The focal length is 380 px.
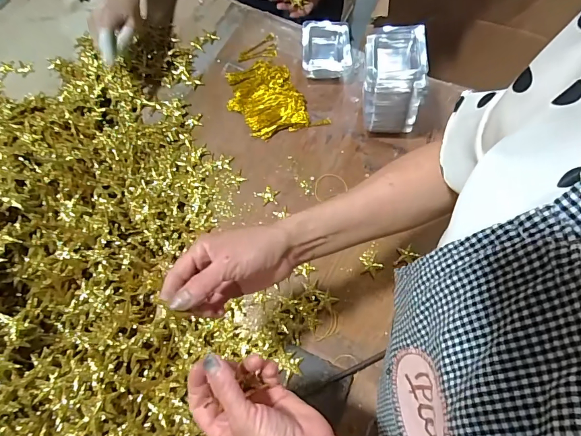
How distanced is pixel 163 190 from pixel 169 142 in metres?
0.093

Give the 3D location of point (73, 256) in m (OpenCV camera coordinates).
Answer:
(-0.269, 0.047, 0.473)

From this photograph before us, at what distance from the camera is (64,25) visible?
2.500 ft

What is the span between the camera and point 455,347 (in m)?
0.220

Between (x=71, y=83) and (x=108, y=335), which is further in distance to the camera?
(x=71, y=83)

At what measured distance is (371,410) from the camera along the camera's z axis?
0.495 metres

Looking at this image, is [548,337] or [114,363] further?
[114,363]

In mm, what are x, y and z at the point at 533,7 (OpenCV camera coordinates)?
(673, -582, 1054)

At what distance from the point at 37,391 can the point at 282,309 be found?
0.295 metres

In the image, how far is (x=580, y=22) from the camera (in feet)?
0.714

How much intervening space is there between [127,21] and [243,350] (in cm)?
54.4

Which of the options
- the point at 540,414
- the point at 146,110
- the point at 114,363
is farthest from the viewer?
the point at 146,110

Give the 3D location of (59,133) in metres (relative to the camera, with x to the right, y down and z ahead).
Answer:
(-0.361, -0.131, 0.596)

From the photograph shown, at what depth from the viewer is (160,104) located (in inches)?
26.28

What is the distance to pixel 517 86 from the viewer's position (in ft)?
0.859

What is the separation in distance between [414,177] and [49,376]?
16.89 inches

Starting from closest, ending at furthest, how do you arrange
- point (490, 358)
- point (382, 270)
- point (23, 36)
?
point (490, 358), point (382, 270), point (23, 36)

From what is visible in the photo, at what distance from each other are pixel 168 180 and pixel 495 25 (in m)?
1.069

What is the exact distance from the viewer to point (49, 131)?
592mm

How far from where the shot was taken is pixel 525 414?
0.179 metres

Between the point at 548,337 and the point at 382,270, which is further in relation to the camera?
the point at 382,270

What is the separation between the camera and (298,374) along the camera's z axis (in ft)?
1.652

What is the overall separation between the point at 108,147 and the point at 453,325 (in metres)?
0.558
